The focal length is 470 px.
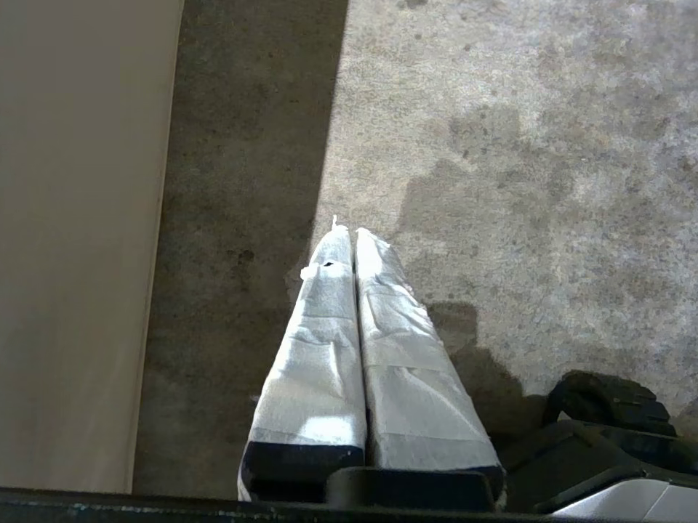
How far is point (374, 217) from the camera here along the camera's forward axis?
540 mm

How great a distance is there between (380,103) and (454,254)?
0.619 ft

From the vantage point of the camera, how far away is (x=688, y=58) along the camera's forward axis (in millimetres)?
543

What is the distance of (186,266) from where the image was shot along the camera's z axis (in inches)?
20.81

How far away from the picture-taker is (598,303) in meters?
0.578

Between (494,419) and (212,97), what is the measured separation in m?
0.502

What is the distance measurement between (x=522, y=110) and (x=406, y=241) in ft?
0.623

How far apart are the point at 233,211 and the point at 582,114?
39.9 centimetres

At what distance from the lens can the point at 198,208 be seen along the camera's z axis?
1.706 feet

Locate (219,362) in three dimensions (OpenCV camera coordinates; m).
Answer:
(-0.156, 0.122, 0.552)

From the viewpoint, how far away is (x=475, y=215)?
1.803 feet

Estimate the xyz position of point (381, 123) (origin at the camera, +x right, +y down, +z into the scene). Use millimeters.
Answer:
(34, -151, 526)

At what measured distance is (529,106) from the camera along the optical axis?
1.759 ft

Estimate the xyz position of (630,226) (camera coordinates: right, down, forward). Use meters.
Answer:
(0.318, -0.039, 0.566)

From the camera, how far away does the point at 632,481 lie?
0.328 m

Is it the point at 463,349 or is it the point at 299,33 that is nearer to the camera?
the point at 299,33

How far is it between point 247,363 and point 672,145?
1.770 ft

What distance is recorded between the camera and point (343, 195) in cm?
53.4

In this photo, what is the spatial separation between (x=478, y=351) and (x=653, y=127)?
0.314 metres

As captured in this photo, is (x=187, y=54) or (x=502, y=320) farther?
(x=502, y=320)
